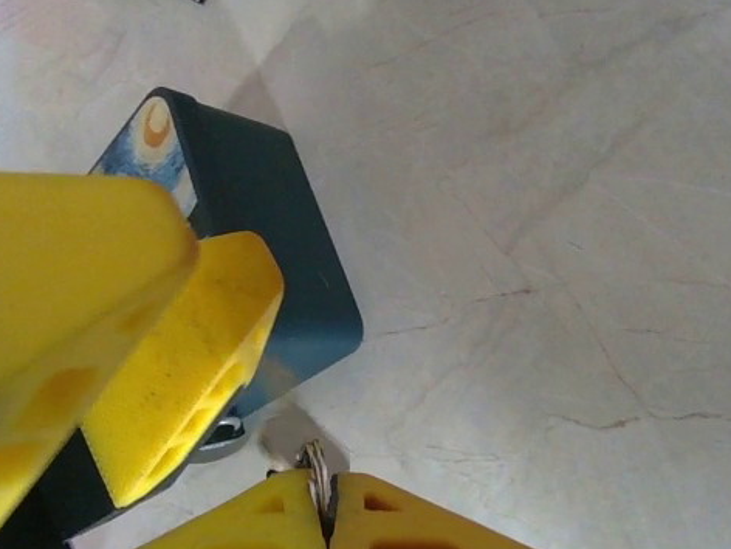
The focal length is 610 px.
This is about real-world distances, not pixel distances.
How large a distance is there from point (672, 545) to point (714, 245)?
0.305ft

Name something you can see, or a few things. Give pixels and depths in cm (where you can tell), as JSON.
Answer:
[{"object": "padlock", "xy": [228, 439], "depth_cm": 29.1}, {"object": "key", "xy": [321, 462]}, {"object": "blue tin", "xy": [287, 217], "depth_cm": 26.7}, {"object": "table", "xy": [573, 217], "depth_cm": 21.9}]

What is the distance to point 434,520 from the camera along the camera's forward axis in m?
0.07

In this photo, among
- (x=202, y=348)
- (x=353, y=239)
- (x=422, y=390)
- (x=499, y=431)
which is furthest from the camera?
(x=353, y=239)

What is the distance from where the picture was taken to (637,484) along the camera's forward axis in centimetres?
20.1

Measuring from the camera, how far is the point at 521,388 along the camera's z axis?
0.23 meters

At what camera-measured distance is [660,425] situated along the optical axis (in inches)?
7.78

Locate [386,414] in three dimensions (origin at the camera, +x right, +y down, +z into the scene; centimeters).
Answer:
(0.9, 6.0, 26.3)

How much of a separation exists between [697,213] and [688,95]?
0.04 m

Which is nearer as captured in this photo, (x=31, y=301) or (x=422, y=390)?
(x=31, y=301)

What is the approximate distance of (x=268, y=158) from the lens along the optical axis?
281 mm

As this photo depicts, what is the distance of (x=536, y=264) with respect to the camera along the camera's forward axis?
226mm

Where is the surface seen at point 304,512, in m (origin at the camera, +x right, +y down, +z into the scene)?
(-0.008, 0.030, 0.076)

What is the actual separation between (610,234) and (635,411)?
0.192ft

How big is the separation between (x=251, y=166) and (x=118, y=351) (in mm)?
196

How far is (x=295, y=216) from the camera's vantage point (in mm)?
273

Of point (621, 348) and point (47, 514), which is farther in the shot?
point (621, 348)

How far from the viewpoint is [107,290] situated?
0.241 feet
